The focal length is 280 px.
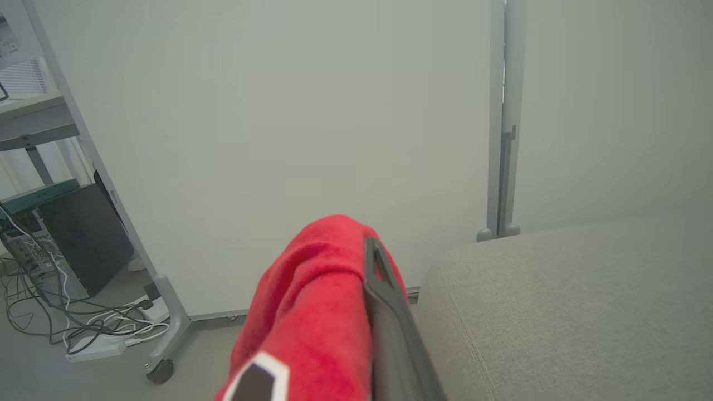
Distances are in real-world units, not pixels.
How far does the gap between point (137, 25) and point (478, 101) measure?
0.754 meters

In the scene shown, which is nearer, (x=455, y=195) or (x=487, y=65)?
(x=487, y=65)

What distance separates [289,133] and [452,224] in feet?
1.586

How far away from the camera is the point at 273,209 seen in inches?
28.41

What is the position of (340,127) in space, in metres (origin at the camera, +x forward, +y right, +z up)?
(0.647, -0.032, 0.168)

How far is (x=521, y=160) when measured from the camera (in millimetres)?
681

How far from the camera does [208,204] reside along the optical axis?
712 millimetres

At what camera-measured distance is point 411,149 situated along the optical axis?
67.0 centimetres

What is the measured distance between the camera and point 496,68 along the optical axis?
0.610 metres

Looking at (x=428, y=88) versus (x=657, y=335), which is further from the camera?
(x=428, y=88)

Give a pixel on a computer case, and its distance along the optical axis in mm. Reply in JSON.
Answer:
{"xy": [78, 239], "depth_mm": 1206}

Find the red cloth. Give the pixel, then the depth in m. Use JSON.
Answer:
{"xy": [312, 311], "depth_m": 0.077}

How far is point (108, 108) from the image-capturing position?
2.026 ft

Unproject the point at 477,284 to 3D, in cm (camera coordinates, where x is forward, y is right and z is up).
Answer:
(37.5, 16.7, -11.5)

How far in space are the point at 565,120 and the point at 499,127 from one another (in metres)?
0.156

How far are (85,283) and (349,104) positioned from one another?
143.9 centimetres

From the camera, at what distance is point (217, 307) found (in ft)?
2.759

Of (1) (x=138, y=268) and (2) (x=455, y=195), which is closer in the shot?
(2) (x=455, y=195)

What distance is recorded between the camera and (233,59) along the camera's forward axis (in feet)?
1.930
